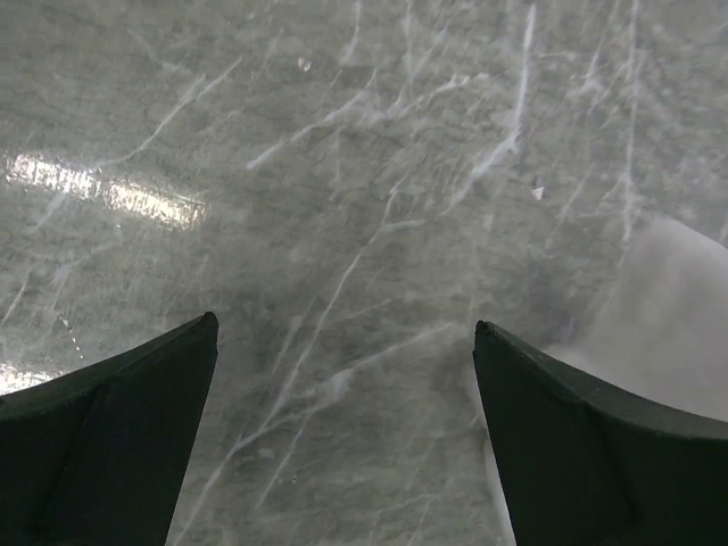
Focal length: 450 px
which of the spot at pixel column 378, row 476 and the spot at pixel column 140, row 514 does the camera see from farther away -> spot at pixel column 378, row 476
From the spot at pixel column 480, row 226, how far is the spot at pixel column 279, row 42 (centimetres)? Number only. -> 16.3
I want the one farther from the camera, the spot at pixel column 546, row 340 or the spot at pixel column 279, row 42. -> spot at pixel column 546, row 340
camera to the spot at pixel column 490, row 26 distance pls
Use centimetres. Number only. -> 28.9
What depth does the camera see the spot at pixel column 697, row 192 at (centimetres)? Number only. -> 37.2
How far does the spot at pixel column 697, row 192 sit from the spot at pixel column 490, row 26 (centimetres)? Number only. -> 23.5
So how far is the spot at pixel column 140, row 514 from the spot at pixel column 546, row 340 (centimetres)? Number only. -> 28.2
